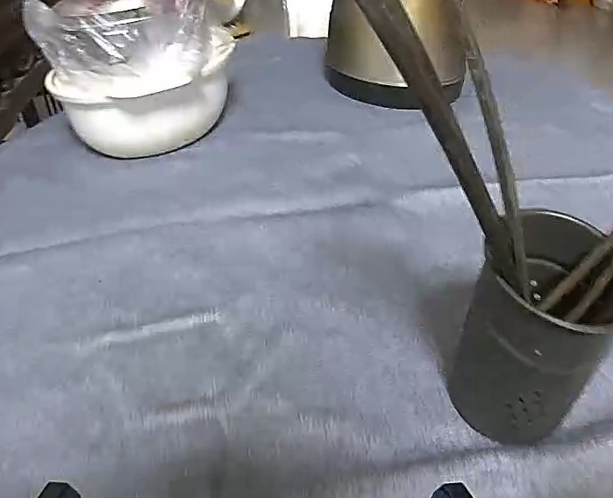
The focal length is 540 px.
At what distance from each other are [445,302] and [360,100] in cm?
29.7

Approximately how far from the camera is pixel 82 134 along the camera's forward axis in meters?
0.471

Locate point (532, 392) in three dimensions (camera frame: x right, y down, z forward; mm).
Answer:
(107, 62, 230)

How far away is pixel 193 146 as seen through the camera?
0.496 m

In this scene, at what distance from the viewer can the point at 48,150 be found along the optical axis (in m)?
0.509

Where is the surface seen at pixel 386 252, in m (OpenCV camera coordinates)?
(0.056, 0.002, 0.378)

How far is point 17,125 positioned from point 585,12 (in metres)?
4.088

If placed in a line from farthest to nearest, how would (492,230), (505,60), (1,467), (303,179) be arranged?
(505,60)
(303,179)
(1,467)
(492,230)

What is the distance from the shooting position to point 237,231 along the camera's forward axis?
39.7 cm

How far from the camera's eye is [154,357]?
307 millimetres

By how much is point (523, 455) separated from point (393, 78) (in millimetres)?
396

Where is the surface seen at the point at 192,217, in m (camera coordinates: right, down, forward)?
(-0.087, -0.025, 0.412)

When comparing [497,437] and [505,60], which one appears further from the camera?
[505,60]

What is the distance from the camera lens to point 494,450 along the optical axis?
260 mm

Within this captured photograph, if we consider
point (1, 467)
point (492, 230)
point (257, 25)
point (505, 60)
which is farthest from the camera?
point (257, 25)

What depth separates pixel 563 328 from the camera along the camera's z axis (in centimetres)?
20.0

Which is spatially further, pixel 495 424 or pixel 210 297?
pixel 210 297

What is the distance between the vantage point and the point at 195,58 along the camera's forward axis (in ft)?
1.427

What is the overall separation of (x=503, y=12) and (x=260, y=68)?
10.017ft

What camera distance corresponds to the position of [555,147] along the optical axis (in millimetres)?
507

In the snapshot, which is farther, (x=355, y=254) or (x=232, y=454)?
(x=355, y=254)

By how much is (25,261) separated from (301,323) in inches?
8.71

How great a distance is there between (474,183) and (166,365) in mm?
202
